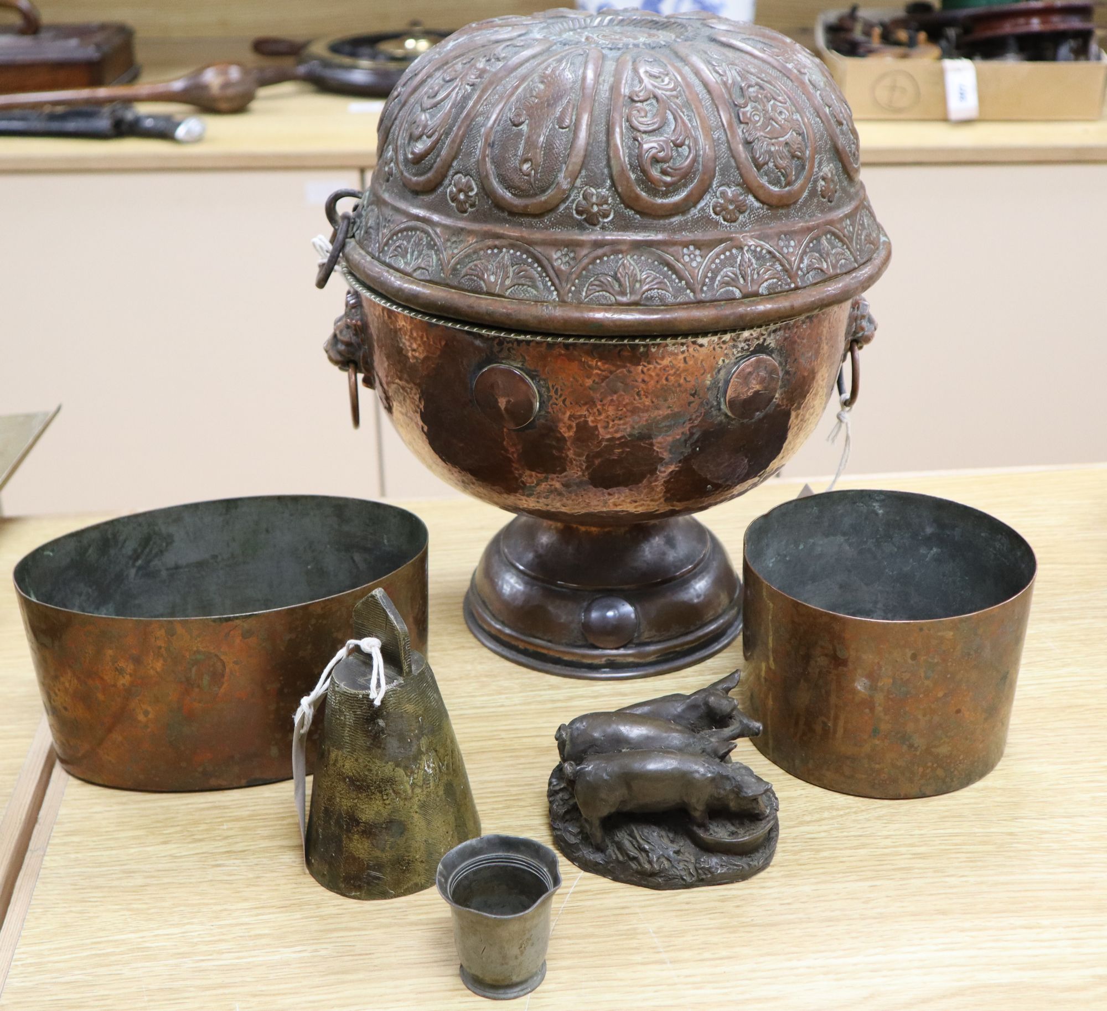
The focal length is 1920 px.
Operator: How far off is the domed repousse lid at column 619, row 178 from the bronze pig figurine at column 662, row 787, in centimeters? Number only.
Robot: 37.9
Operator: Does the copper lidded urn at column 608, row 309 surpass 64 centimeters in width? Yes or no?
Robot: no
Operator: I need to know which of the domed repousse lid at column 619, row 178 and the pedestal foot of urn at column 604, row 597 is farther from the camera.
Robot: pedestal foot of urn
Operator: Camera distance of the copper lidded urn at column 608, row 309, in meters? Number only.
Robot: 1.212
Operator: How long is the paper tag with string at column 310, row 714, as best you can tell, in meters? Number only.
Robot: 0.137
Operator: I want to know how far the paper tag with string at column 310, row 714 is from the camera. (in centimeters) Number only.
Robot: 121.1
